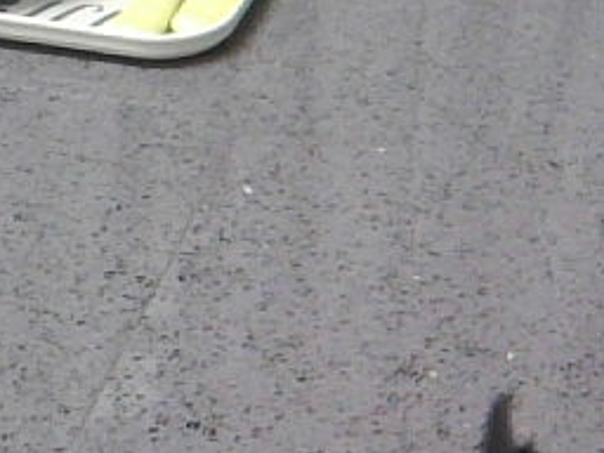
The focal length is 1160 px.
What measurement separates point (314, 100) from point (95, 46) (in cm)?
9.3

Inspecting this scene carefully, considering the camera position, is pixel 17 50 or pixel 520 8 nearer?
pixel 17 50

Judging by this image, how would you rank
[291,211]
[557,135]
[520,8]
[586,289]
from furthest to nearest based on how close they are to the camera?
[520,8] → [557,135] → [291,211] → [586,289]

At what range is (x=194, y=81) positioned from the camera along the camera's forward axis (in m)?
0.49

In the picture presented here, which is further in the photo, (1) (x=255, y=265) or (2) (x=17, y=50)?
(2) (x=17, y=50)

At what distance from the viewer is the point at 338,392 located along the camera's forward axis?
337 mm

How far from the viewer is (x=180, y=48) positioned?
49.1cm

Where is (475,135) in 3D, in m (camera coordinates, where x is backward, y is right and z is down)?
(-0.456, 0.069, -0.036)

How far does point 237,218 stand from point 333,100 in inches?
3.63

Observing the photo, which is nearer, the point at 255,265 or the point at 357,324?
the point at 357,324

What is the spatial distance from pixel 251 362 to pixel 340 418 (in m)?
0.04

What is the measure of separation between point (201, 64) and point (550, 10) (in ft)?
0.57

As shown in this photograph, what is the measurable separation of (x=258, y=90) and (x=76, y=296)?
14.3 centimetres

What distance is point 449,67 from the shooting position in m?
0.50

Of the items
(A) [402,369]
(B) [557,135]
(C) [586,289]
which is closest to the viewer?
(A) [402,369]

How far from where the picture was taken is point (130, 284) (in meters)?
0.38

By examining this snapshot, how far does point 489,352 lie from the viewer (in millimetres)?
350

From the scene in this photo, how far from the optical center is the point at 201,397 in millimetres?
335

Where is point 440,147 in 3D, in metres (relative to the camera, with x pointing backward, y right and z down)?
(-0.448, 0.053, -0.031)

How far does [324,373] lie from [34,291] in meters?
0.10

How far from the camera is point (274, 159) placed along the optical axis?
17.28 inches

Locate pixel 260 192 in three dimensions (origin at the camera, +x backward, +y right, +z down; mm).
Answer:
(-421, -15, -12)

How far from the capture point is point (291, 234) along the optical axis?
0.40 meters
